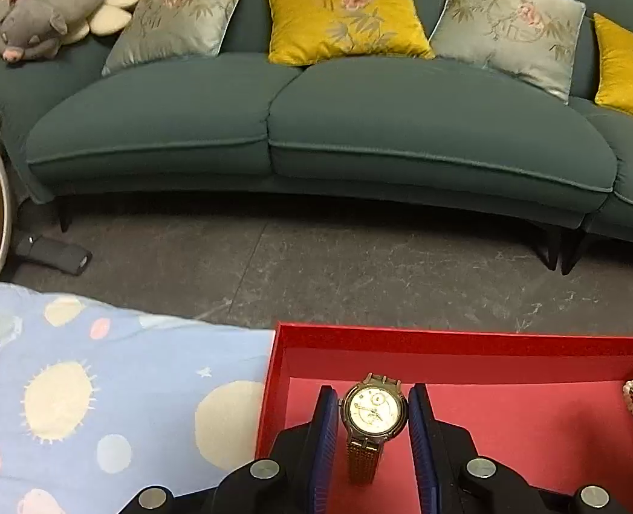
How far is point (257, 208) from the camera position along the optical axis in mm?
1030

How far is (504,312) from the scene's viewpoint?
2.411ft

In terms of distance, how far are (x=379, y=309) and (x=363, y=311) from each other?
3.5 cm

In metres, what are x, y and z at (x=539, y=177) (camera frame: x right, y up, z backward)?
(0.407, 0.162, -0.603)

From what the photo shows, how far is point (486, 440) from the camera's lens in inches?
6.74

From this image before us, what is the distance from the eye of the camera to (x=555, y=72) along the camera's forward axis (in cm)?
78.1

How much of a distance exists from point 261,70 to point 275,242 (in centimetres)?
41.7

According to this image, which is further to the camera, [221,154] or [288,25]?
[288,25]

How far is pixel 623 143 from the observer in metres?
0.605

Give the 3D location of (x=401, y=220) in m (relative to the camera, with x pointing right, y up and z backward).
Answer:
(0.225, 0.101, -0.982)

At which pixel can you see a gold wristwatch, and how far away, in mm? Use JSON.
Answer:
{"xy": [372, 414], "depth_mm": 101}

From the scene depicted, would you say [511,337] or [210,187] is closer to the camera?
[511,337]

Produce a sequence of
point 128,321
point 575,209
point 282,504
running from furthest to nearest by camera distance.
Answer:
point 575,209
point 128,321
point 282,504

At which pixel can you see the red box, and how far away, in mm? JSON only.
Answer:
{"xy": [465, 343], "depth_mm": 176}

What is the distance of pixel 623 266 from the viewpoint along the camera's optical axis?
0.849 meters

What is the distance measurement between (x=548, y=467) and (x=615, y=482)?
5.2 cm

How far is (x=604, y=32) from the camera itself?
2.525ft

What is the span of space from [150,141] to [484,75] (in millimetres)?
771

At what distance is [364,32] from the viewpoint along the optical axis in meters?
0.824
